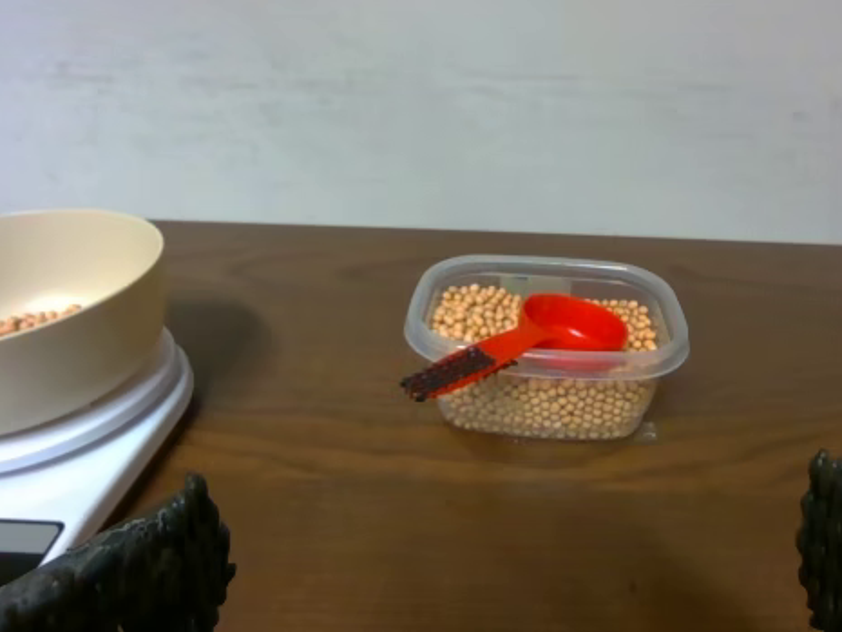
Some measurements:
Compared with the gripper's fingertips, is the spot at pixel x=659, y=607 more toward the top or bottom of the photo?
bottom
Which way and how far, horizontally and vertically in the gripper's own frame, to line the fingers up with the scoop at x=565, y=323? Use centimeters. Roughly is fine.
right: 4 cm / down: 8 cm
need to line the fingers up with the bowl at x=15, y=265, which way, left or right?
left
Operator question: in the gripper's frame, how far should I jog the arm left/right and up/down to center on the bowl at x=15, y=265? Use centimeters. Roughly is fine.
left: 30 cm / down: 5 cm
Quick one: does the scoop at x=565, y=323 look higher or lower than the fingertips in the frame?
higher
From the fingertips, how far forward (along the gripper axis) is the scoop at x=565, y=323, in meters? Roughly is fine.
0.25 m
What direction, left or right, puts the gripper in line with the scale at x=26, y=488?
left
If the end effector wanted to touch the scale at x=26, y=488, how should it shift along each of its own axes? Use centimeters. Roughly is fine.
left: 23 cm / down: 12 cm / forward: 15 cm
